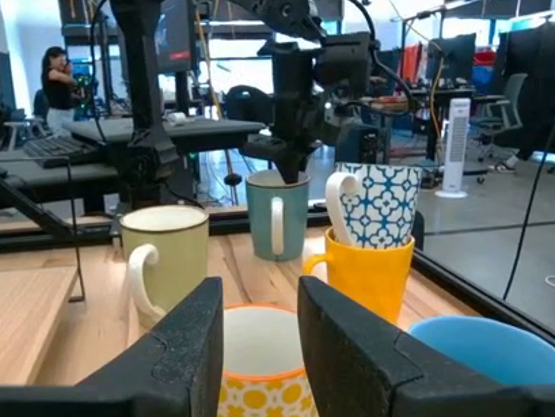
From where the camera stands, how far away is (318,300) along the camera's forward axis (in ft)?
0.297

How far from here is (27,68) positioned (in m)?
4.533

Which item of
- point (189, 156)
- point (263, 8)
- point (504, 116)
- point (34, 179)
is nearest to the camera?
point (263, 8)

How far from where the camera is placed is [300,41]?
615 millimetres

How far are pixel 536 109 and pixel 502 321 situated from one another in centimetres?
499.0

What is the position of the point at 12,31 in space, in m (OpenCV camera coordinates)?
(-2.824, -1.890, 4.389)

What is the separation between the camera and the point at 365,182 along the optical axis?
1.478 feet

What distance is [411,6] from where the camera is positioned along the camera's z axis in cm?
507.5

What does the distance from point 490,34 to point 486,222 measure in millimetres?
2425

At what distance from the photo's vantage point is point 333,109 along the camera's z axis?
2.036 ft

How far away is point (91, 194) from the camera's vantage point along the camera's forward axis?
97.4 centimetres

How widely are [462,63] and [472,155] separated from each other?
1312 mm

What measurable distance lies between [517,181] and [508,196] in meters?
0.763

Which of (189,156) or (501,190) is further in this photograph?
(501,190)

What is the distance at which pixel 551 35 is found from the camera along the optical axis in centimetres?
464.2

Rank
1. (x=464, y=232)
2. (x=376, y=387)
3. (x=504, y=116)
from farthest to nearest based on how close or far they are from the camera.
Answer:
(x=504, y=116) → (x=464, y=232) → (x=376, y=387)

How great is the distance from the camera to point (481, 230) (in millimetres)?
3733

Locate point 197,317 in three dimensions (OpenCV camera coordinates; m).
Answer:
(-0.015, 0.020, 0.079)

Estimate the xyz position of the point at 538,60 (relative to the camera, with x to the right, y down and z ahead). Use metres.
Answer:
(2.567, -1.470, 4.712)

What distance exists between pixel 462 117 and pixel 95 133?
3.866m

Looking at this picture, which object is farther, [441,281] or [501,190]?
[501,190]

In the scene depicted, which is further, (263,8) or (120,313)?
(263,8)

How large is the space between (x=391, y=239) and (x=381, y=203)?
0.042 m
